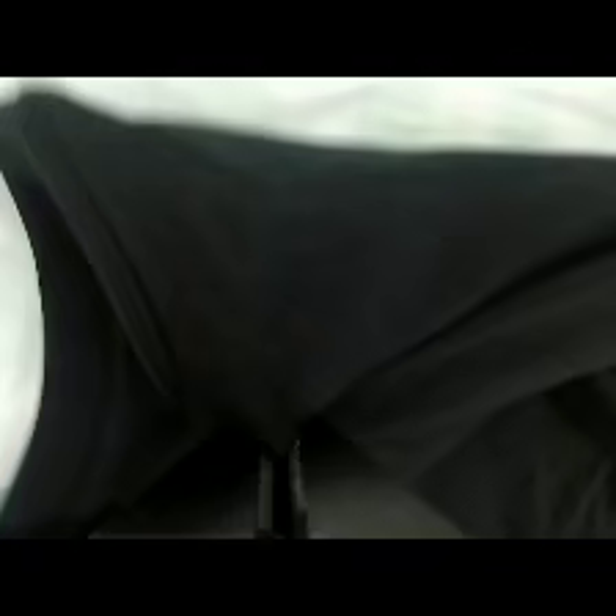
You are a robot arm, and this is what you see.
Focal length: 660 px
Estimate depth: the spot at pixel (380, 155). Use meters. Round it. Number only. 0.27
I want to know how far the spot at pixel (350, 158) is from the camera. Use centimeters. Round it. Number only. 26
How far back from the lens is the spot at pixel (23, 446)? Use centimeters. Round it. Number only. 21
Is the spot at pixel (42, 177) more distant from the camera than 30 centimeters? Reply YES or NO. NO.
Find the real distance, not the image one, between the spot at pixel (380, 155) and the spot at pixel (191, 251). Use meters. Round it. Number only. 0.09
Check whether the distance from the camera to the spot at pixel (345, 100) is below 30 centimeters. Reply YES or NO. YES.
